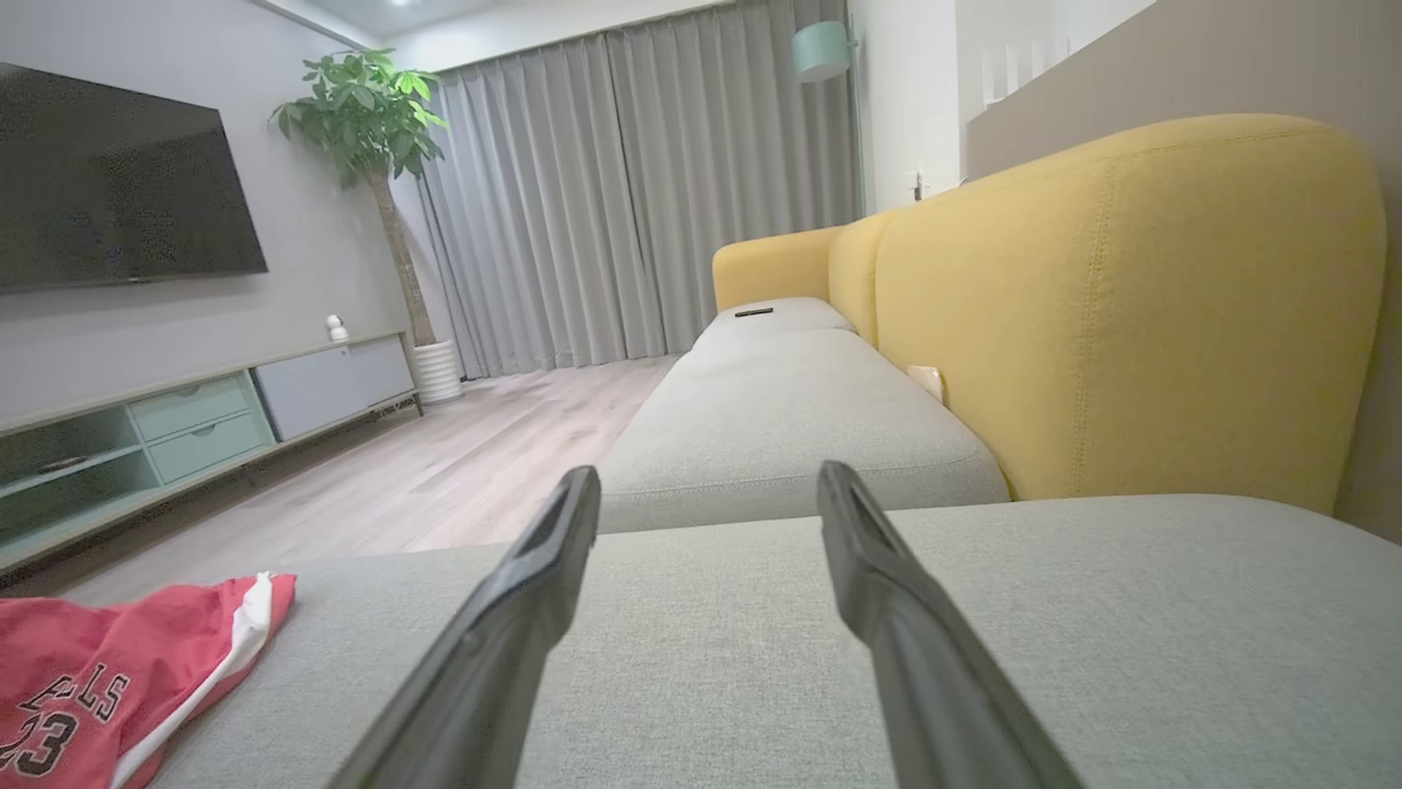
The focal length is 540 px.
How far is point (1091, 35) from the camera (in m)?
1.338
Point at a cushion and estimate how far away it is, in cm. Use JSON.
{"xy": [771, 403], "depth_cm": 86.5}
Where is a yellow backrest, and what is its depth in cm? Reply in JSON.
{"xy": [1132, 288], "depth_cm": 50.5}
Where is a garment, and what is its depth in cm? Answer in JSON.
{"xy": [114, 672], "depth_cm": 29.8}
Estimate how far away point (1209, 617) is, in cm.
28.9
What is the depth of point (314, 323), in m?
2.811
